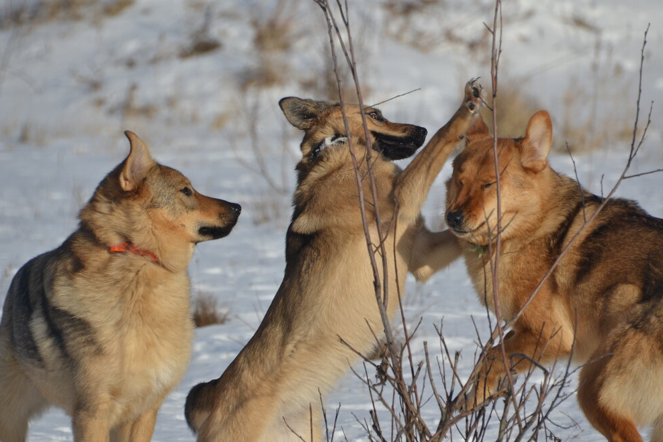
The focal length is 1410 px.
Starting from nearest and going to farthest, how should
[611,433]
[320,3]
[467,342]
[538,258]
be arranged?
[320,3] < [611,433] < [538,258] < [467,342]

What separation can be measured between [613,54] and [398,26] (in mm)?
5378

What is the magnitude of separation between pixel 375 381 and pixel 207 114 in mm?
17556

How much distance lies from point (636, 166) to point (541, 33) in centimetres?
1033

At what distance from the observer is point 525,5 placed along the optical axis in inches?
1156

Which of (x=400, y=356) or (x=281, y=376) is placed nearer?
(x=400, y=356)

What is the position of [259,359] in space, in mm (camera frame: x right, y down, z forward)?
(-359, 689, 7054)

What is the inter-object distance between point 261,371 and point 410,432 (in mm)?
2286

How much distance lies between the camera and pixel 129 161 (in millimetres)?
7546

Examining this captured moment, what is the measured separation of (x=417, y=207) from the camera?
7.39m

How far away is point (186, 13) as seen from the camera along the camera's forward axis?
31.8 m

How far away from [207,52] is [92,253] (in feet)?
75.5

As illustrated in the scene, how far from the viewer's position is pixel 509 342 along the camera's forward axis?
22.8 ft

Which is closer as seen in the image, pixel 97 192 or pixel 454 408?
pixel 454 408

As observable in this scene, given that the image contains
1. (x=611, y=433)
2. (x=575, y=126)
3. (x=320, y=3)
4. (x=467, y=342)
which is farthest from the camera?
(x=575, y=126)

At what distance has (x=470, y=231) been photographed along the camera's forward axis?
6915mm

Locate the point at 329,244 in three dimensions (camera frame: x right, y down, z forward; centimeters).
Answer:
(-1, 13, 742)

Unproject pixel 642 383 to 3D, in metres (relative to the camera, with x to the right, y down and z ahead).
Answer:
(1.29, 0.67, 5.85)

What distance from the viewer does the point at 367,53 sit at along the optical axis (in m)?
19.3

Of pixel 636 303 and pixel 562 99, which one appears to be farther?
pixel 562 99

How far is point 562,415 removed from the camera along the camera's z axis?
881 cm

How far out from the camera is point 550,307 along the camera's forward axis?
689 centimetres

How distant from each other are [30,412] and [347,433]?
199 cm
